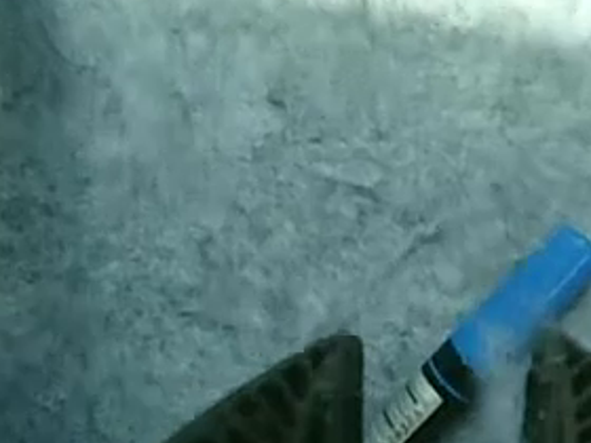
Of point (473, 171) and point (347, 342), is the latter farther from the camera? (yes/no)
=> No.
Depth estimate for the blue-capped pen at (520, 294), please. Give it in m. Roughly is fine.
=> The estimated depth of the blue-capped pen at (520, 294) from the camera is 0.14m.
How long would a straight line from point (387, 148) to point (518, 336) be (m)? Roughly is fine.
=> The 3D distance between point (387, 148) and point (518, 336) comes to 0.04m.
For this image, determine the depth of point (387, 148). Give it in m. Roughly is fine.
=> The distance between the lens and point (387, 148) is 0.16m.
